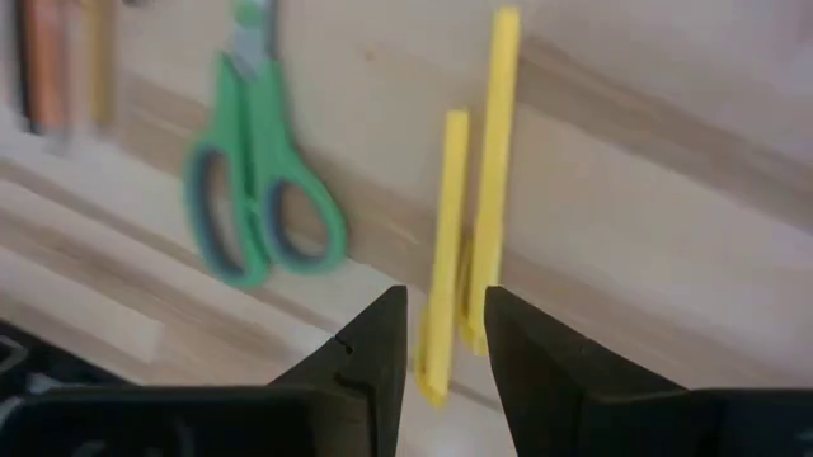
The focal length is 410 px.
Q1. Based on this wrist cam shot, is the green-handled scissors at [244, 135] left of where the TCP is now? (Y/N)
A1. Y

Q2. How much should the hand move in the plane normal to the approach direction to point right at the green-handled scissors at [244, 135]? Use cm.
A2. 7.9 centimeters to the left / 3.3 centimeters up

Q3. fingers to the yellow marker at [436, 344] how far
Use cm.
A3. approximately 8.7 centimeters

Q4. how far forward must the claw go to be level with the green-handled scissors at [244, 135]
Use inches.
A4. approximately 3.1 inches

